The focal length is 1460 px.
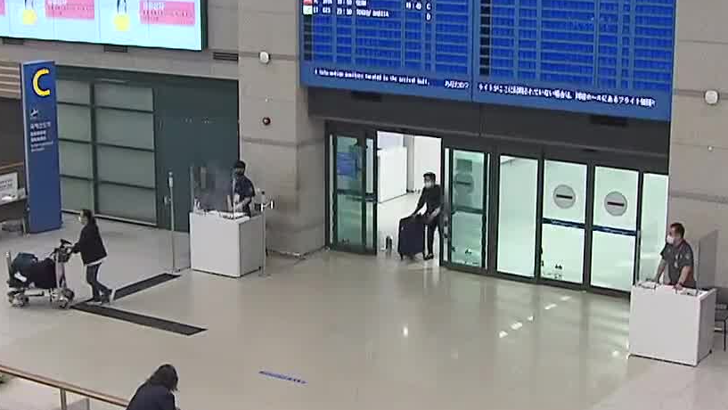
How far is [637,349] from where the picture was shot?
15.9 metres

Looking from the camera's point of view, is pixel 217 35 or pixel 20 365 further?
pixel 217 35

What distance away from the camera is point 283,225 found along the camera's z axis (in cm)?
1986

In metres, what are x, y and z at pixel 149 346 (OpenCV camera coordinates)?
(-2.37, 1.56, 16.08)

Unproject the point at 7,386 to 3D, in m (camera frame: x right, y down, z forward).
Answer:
(-3.33, 1.69, 13.56)

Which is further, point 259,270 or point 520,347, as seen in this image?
point 259,270

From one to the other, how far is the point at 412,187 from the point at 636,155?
582 centimetres

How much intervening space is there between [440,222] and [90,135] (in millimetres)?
6089

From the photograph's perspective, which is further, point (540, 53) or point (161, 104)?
point (161, 104)

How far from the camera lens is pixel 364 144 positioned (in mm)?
19685

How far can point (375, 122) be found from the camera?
1932 centimetres

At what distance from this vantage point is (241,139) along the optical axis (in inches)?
791

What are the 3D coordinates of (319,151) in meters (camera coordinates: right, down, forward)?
(-0.61, -0.72, 19.91)

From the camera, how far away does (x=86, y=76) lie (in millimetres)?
22025

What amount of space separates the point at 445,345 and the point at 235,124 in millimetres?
5824

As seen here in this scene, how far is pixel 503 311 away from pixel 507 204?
177cm

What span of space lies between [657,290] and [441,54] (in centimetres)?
430

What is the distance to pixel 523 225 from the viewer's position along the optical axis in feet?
61.1

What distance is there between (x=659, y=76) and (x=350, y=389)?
17.0ft

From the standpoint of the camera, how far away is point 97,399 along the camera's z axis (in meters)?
12.2

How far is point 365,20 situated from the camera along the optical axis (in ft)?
61.2
